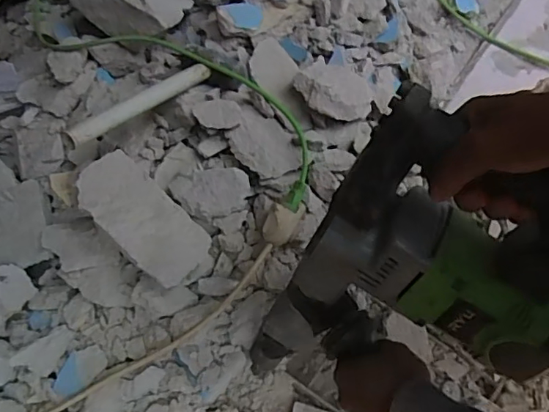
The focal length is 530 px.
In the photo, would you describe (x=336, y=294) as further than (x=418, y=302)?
Yes

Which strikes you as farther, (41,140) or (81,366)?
(41,140)

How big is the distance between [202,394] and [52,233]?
0.319 metres

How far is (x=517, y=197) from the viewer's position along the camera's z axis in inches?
15.18

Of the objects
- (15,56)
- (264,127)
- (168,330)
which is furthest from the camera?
(15,56)

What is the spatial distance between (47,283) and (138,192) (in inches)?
9.47

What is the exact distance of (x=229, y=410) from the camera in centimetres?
72.1

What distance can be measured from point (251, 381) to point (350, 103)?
426 mm

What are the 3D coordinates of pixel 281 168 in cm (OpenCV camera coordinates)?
(1.0, -5.5, 76.3)

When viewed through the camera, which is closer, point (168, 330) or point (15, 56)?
point (168, 330)

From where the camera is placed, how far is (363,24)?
0.861m

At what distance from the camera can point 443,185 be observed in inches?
15.18

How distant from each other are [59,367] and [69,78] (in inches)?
17.37

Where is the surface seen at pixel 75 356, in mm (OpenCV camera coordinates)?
(-272, 207, 740)

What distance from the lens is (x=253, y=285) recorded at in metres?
0.746

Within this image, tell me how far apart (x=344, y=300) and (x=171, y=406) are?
1.013 feet

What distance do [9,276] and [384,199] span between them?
63.2 cm

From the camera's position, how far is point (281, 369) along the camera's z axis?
775 millimetres

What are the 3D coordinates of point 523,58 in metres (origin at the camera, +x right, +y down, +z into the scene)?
(0.428, -0.254, 0.889)

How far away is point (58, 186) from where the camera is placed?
830 mm

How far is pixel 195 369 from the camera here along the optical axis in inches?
28.00

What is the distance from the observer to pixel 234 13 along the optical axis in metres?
0.850

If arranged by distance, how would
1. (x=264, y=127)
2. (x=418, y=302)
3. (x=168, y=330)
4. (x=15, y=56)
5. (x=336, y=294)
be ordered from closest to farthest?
(x=418, y=302) < (x=336, y=294) < (x=168, y=330) < (x=264, y=127) < (x=15, y=56)
